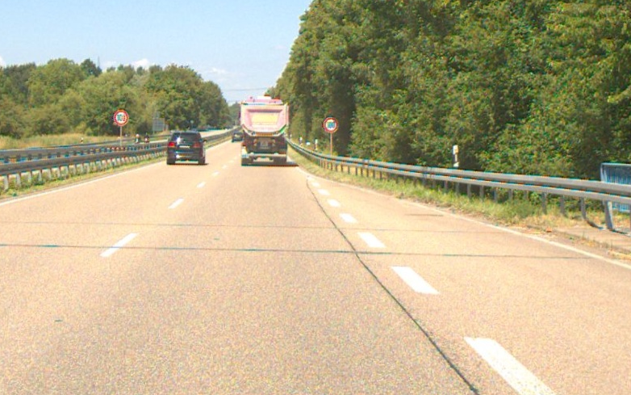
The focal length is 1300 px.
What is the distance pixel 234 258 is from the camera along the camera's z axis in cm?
1728

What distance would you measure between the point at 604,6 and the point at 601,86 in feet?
7.20

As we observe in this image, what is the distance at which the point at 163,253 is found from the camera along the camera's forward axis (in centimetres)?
1786

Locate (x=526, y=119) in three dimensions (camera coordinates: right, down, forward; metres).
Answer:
(5.62, -1.97, 34.91)

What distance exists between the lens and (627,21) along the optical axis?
29.5 metres

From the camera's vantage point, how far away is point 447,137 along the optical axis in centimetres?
3609

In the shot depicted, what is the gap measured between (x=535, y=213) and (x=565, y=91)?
20.4ft

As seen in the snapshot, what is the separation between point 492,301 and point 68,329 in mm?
4565

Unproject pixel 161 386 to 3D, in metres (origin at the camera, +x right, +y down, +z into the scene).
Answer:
(-0.96, 1.12, 8.16)

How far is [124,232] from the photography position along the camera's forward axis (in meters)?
21.3

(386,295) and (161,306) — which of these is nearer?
(161,306)

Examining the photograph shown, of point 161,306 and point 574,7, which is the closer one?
point 161,306

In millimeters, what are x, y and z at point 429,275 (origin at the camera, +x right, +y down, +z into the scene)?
(1347, 876, 15517)

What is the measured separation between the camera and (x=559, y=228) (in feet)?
78.5

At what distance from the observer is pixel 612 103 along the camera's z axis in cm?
2727

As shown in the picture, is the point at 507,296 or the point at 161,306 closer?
the point at 161,306

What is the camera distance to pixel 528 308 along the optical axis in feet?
41.8

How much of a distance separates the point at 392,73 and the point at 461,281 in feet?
101

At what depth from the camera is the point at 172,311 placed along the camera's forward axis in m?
11.7

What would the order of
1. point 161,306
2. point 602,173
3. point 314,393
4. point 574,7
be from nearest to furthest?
point 314,393 → point 161,306 → point 602,173 → point 574,7

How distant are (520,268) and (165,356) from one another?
27.9 ft

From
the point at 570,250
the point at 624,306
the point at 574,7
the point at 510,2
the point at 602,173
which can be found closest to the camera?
the point at 624,306

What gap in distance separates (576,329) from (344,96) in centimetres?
5497
